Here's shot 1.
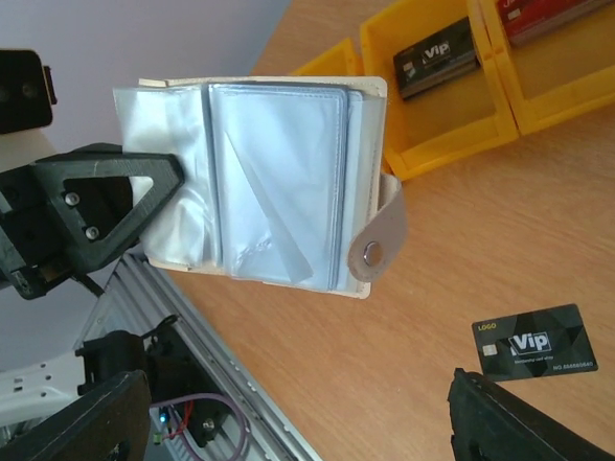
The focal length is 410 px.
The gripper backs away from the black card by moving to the left.
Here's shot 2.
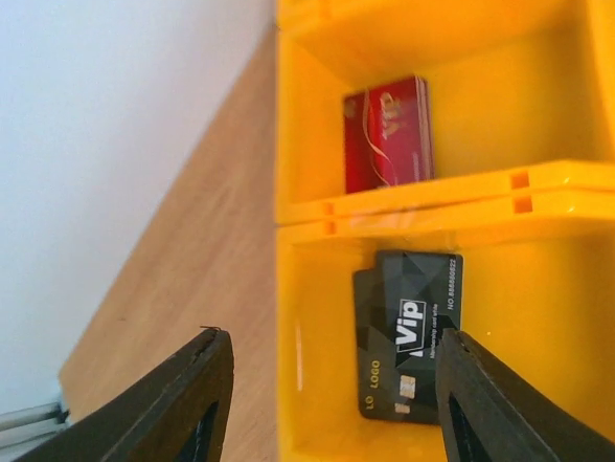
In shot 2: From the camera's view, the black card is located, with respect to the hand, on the right.
